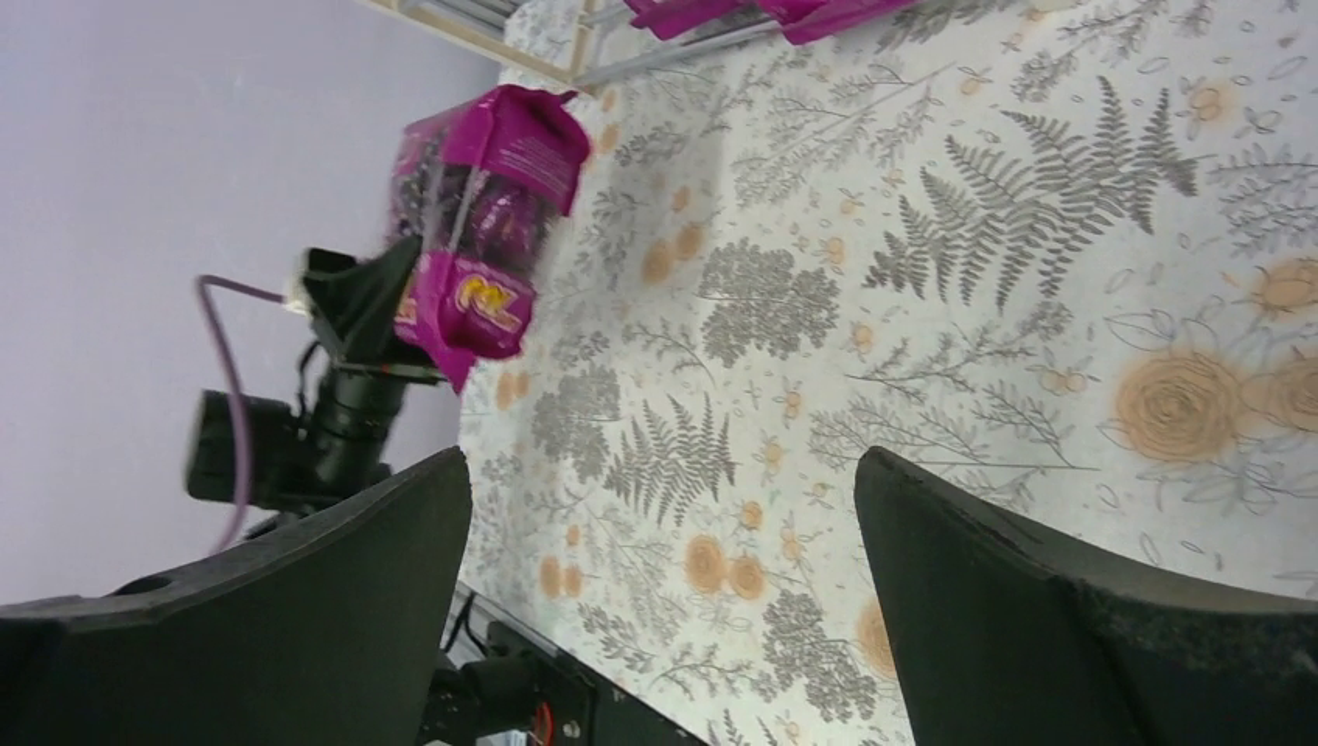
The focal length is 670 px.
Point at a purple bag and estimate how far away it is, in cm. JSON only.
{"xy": [491, 156], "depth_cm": 37.2}
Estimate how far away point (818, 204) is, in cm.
41.7
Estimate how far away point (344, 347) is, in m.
0.42
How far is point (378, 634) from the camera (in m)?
0.10
